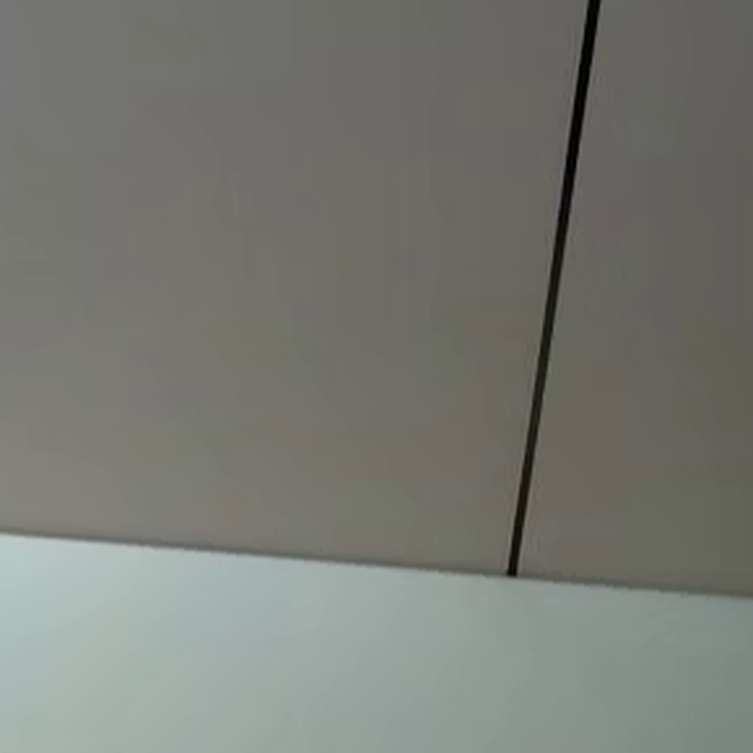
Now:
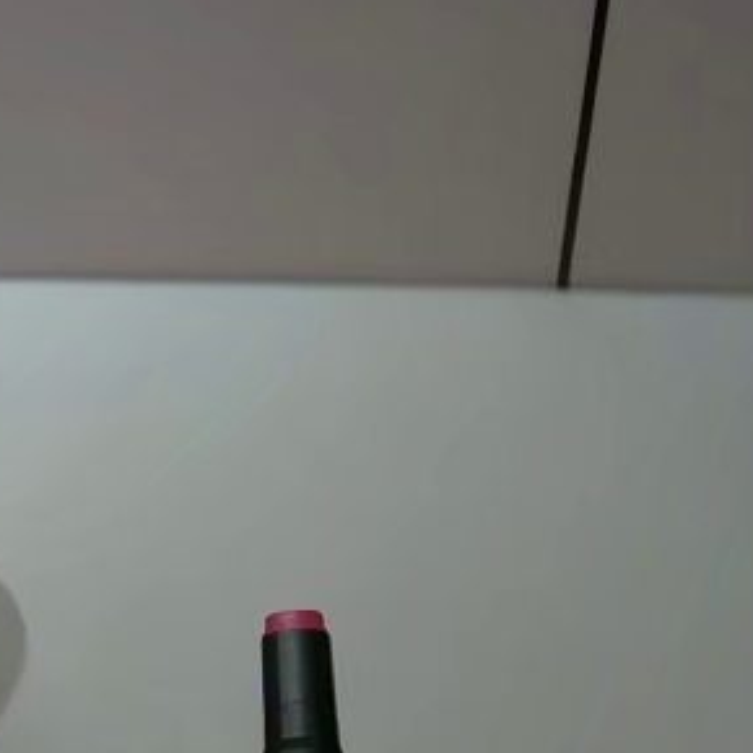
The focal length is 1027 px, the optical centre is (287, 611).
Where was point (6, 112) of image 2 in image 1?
[69, 412]
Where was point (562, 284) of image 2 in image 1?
[511, 571]
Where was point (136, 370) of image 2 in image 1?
[158, 623]
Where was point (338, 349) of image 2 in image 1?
[326, 616]
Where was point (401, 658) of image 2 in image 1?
out of view
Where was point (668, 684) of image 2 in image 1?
out of view
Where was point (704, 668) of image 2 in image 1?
out of view
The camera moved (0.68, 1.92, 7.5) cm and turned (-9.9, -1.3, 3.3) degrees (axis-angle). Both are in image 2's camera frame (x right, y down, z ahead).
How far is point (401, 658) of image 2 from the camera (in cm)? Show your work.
Same point in image 1: out of view, so can't triangulate
Depth by eye ≈ 28.2 cm
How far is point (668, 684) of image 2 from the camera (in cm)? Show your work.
Same point in image 1: out of view, so can't triangulate
Depth by eye ≈ 26.9 cm
